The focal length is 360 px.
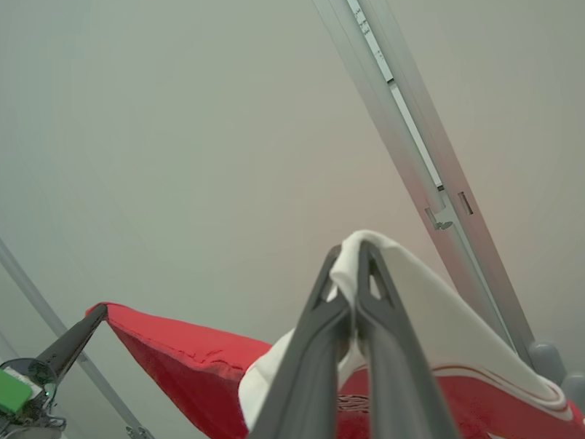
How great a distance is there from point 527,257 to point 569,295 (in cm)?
7.8

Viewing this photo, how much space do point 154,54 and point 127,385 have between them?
2.704ft

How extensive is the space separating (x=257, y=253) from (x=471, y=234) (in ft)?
1.167

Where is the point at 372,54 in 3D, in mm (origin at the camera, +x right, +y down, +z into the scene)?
(103, -214, 460)

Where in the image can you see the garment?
(190, 366)

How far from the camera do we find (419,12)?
0.421m

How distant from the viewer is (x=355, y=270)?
0.092 m

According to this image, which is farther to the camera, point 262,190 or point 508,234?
point 262,190

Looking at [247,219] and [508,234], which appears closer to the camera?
[508,234]

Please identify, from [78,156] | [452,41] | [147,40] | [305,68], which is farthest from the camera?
[78,156]

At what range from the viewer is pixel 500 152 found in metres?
0.426

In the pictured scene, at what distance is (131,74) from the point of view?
0.627 meters

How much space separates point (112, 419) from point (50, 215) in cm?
60.8

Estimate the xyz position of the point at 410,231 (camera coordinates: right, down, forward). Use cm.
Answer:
(17.2, 1.7, 50.8)

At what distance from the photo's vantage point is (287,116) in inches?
21.08

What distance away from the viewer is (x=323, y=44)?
48.1 cm

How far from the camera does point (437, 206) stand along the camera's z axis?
483 millimetres

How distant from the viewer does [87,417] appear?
3.314 ft
